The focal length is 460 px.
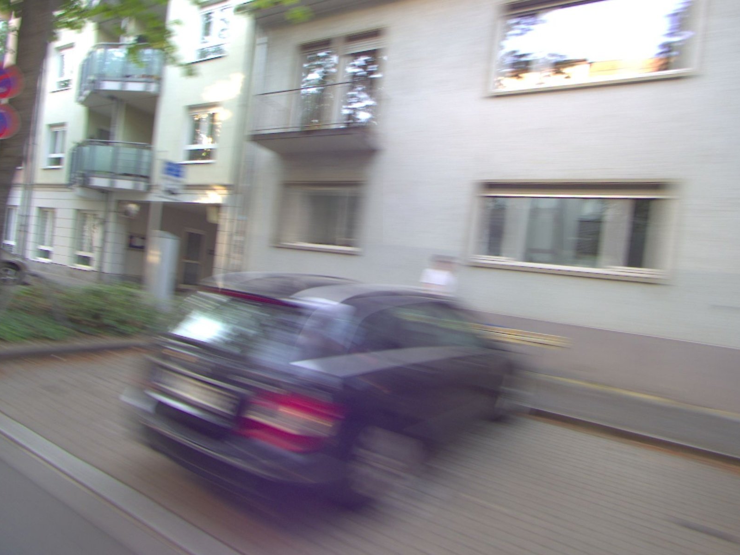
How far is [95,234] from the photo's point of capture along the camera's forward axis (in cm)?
1507

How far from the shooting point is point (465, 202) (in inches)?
345

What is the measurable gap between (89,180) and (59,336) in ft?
32.2

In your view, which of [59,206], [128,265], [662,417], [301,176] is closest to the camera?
[662,417]

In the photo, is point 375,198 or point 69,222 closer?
point 375,198

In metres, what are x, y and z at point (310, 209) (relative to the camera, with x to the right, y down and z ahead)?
(-1.77, -1.92, 13.49)

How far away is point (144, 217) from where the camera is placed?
1576 centimetres

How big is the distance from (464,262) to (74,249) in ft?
46.9

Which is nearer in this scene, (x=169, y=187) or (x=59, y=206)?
(x=169, y=187)

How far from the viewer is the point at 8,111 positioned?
529 centimetres

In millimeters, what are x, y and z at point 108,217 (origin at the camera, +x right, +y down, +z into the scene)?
(-8552, -1895, 14838)

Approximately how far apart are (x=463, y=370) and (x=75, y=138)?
1770cm

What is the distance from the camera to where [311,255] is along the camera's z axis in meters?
10.5

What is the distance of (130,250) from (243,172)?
623cm

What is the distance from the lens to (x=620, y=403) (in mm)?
6455

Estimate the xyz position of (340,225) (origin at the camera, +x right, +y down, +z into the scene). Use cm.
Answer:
(-97, -162, 1486)

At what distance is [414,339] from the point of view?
378cm

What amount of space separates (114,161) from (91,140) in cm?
348

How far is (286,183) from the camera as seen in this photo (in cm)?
1108

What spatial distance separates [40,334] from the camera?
5.81m

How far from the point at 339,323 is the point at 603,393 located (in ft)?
19.2

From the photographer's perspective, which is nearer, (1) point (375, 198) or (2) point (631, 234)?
(1) point (375, 198)

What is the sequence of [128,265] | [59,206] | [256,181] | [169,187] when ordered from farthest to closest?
[59,206] > [128,265] > [256,181] > [169,187]
